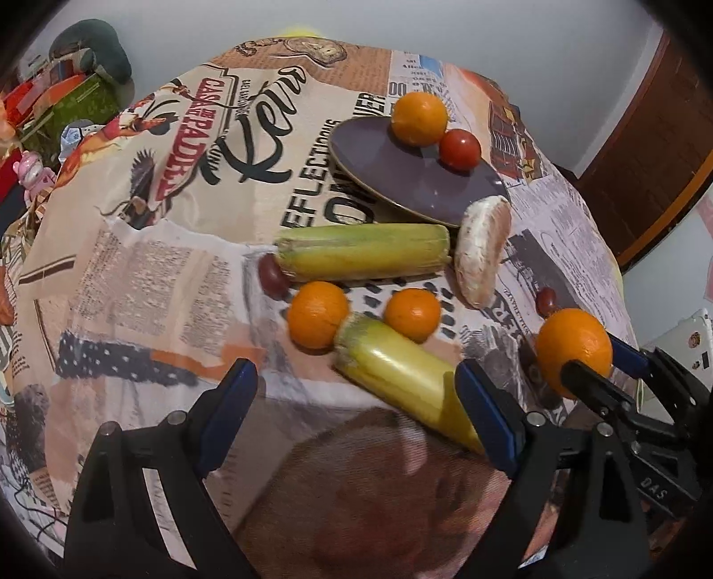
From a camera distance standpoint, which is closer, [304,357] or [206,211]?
[304,357]

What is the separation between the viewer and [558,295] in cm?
21.5

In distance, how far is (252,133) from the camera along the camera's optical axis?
9.45 inches

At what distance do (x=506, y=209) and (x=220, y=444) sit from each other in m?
0.244

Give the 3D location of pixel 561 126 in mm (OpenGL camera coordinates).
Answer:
(1387, 1090, -1224)

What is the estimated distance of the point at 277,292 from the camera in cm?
16.2

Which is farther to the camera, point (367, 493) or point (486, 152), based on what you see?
point (486, 152)

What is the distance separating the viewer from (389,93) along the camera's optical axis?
1.194 ft

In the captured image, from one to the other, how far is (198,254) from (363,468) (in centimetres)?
16.7

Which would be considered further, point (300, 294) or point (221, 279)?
point (221, 279)

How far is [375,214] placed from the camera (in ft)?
0.712

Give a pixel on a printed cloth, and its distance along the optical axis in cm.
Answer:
[156, 267], 14.7 cm

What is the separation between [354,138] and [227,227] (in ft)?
0.511

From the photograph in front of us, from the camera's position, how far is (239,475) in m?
0.102

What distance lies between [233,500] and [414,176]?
0.948 ft

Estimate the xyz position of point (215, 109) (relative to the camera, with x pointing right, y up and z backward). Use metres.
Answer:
(-0.179, 0.224, -0.257)

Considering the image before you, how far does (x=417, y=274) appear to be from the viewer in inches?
7.14

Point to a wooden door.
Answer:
(646, 156)

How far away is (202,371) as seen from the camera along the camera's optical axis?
128mm
